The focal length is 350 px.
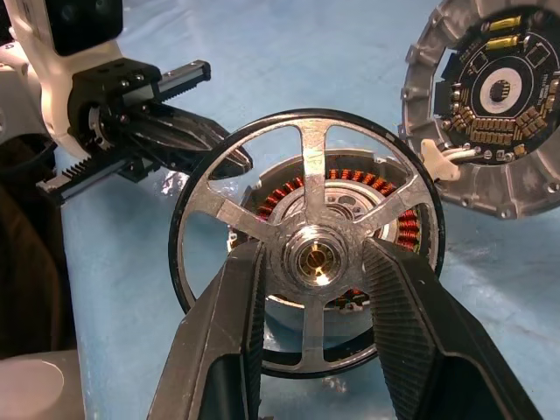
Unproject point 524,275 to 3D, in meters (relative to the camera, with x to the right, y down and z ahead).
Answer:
(0.111, 0.028, 0.150)

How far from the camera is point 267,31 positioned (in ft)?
1.305

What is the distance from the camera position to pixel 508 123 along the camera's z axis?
124 mm

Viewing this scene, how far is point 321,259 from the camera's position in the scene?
9.9 centimetres

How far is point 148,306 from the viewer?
17.9 centimetres

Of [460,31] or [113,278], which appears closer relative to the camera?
[460,31]

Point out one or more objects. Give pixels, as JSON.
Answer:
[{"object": "spoked rotor", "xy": [303, 174]}, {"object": "windings", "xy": [401, 224]}]

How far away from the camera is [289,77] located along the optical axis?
0.313 meters

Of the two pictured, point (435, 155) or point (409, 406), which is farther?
point (435, 155)

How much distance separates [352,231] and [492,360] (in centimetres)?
4.8

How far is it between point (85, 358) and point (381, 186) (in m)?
0.167

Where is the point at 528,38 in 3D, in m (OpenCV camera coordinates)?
(0.087, -0.060, 0.116)

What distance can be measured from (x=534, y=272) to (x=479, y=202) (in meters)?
0.051

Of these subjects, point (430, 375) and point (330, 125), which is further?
point (330, 125)

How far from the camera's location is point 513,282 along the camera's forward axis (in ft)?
0.490

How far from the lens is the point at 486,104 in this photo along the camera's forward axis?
13.2cm

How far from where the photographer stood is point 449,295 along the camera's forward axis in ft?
0.229

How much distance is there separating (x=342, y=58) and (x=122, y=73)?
21.4 cm
